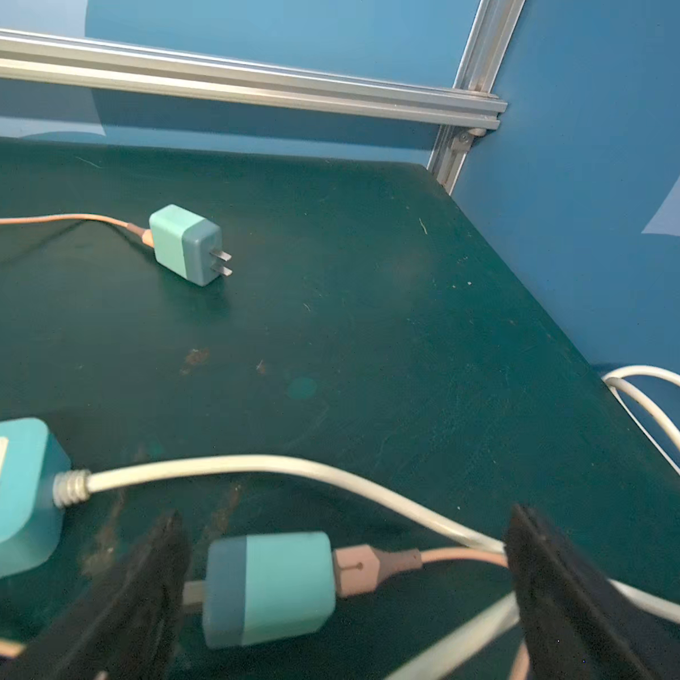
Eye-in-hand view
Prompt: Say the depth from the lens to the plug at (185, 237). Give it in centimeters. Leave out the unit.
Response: 26.8

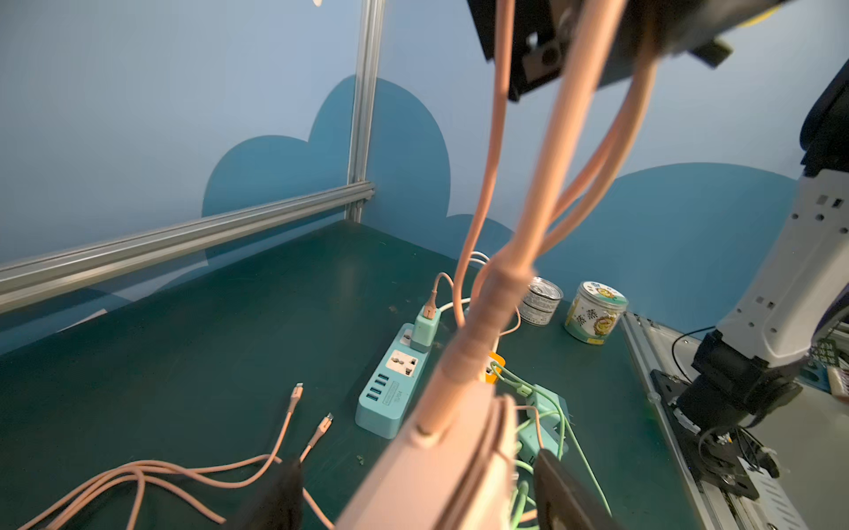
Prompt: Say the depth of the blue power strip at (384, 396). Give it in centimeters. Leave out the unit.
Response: 31.6

